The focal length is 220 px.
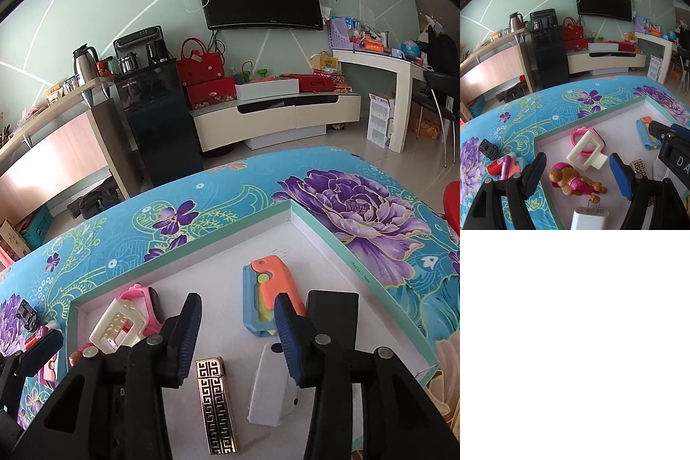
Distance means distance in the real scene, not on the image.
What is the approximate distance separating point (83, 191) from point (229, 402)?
175.4 cm

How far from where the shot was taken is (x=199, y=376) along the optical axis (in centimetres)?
13.6

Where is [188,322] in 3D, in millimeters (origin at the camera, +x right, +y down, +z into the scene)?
(-18, 40, 88)

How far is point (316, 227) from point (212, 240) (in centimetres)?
11.1

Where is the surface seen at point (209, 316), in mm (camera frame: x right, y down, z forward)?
(-19, 80, 188)

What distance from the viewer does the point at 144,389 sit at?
0.05m

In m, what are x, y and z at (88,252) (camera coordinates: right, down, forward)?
(-0.220, 0.032, 0.283)

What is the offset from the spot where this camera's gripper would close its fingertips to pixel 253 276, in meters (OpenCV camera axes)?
(0.016, -0.003, 0.062)

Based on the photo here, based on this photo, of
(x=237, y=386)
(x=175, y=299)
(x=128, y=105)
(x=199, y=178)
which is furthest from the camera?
(x=128, y=105)

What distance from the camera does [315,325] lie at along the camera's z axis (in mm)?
137

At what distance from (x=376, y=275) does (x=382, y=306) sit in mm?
42

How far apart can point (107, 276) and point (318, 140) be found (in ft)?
5.15

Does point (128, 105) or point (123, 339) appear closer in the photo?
point (123, 339)

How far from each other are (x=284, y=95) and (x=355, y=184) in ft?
4.00

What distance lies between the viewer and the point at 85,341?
0.600ft

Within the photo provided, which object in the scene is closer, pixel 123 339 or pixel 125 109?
pixel 123 339

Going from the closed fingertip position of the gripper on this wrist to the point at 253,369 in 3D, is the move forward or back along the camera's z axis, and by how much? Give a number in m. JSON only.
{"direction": "forward", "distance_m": 0.019}

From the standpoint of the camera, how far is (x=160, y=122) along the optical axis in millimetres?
1010

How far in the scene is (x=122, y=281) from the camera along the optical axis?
21.2 cm

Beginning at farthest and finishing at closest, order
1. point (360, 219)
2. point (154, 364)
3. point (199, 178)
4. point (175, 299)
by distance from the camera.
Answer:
point (199, 178), point (360, 219), point (175, 299), point (154, 364)

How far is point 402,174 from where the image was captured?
3.288 ft

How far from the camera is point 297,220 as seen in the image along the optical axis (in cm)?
23.9

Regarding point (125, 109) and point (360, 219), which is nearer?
point (360, 219)

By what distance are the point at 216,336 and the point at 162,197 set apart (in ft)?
0.79

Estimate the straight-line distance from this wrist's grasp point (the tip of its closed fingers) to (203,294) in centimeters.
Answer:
8.8

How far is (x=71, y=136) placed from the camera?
38.08 inches

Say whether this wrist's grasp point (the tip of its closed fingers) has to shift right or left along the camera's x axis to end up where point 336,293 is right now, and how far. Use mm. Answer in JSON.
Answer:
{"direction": "right", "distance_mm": 77}
